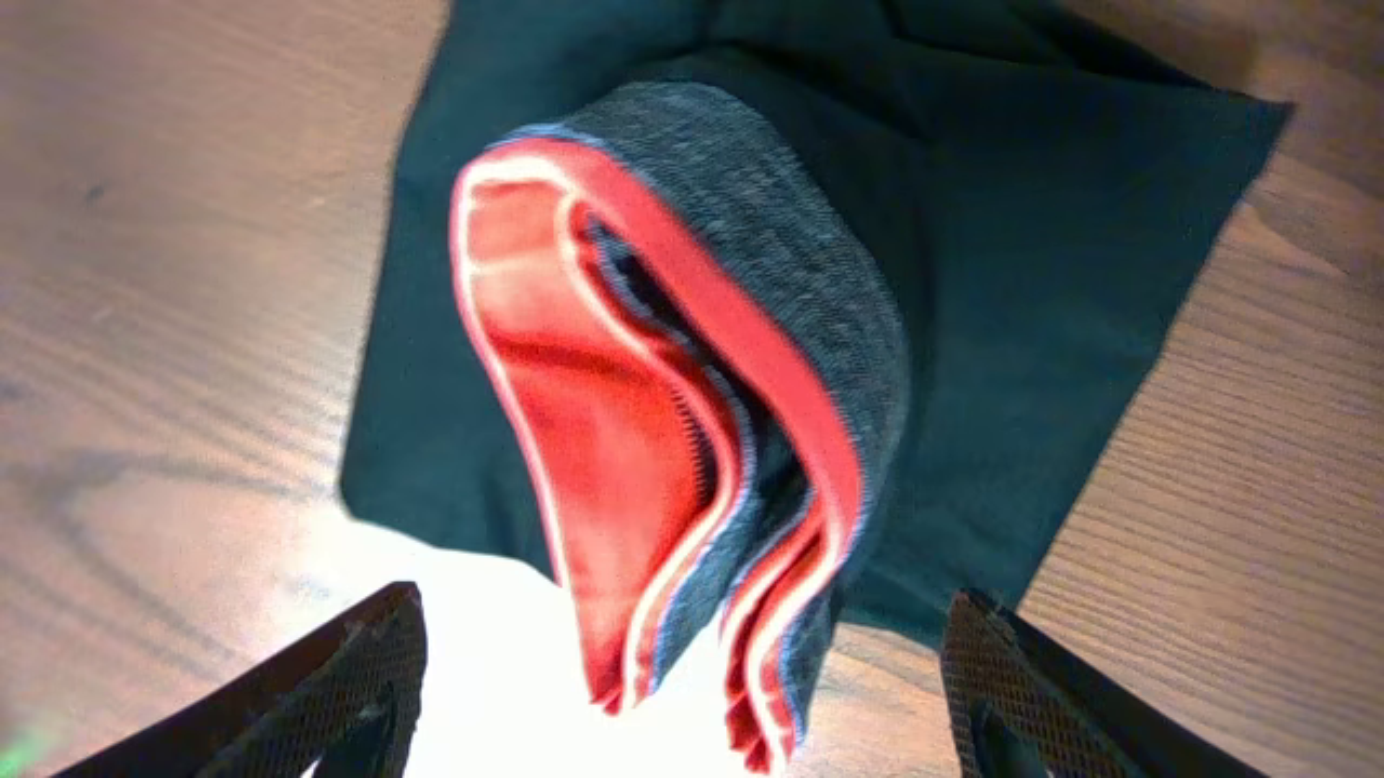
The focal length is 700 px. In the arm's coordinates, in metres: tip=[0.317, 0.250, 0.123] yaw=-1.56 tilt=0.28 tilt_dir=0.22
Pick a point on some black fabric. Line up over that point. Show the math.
Black fabric: pixel (1030, 165)
Going straight down, the gripper lands at: (703, 494)
Offset right in the image ≈ 0.090 m
Offset up in the image ≈ 0.083 m
Image right, in the arm's axes = (cos(yaw), sin(yaw)) = (cos(-1.56), sin(-1.56)) = (0.011, -1.000)
Image up, in the arm's axes = (-sin(yaw), cos(yaw)) = (1.000, 0.011)
Move = offset right * image right + offset up * image up = 0.090 * (0.011, -1.000) + 0.083 * (1.000, 0.011) = (0.084, -0.089) m
Goal = tip + move = (0.317, 0.250) + (0.084, -0.089) = (0.401, 0.161) m
Distance to move = sqrt(0.084^2 + (-0.089)^2) = 0.122 m
Already lined up (within 0.02 m)? 0.122 >= 0.02, so no
